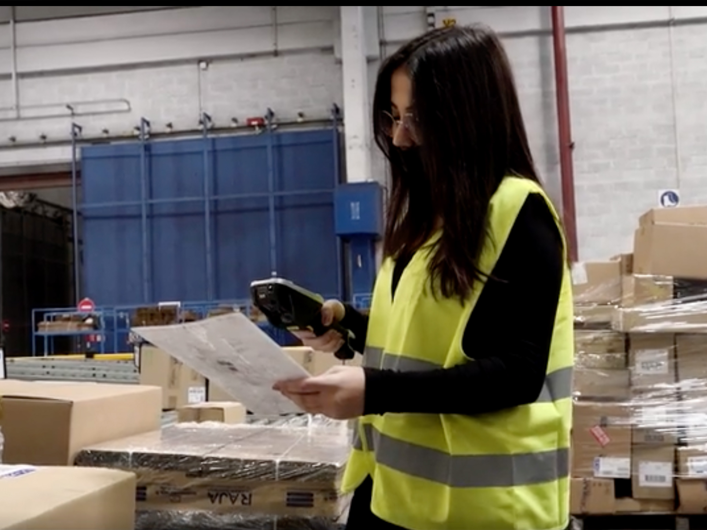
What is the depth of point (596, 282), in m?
3.334
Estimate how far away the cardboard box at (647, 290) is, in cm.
306.1
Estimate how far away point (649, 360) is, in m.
3.131
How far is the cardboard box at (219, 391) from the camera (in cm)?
428.5
